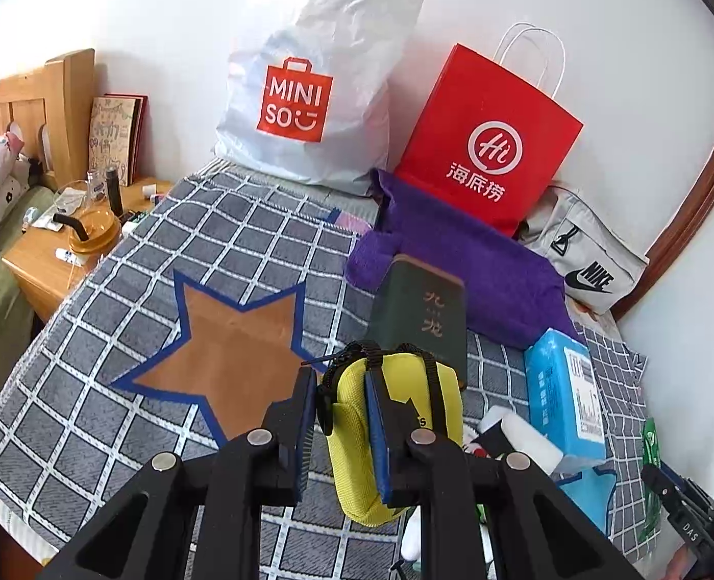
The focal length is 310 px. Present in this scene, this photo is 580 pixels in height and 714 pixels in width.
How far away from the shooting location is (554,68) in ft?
1.205

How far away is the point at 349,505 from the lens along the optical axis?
10.3 cm

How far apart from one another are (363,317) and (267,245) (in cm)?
12.8

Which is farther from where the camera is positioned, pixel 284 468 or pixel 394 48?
pixel 394 48

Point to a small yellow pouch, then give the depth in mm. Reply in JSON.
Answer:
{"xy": [351, 445], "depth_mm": 105}

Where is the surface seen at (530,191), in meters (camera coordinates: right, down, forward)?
(0.278, -0.158, 0.430)

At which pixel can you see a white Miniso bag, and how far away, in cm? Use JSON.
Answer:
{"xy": [314, 96], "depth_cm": 30.7}

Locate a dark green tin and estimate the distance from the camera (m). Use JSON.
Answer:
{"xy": [421, 316], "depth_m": 0.249}

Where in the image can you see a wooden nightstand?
(53, 260)

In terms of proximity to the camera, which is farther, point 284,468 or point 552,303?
point 552,303

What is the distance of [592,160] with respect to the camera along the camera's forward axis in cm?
46.7

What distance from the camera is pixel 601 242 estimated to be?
451 mm

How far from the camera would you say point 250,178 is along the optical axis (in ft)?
1.282

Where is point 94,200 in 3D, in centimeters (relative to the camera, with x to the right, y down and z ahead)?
(-54.6, -19.5, 46.8)

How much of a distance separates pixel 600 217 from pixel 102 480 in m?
0.737

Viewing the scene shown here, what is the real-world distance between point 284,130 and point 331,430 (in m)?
0.349

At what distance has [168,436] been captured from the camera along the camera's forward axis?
0.173m

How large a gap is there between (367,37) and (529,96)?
240 mm

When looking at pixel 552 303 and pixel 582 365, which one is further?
pixel 552 303

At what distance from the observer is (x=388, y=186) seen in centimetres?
42.8

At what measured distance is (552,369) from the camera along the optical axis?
0.293 meters
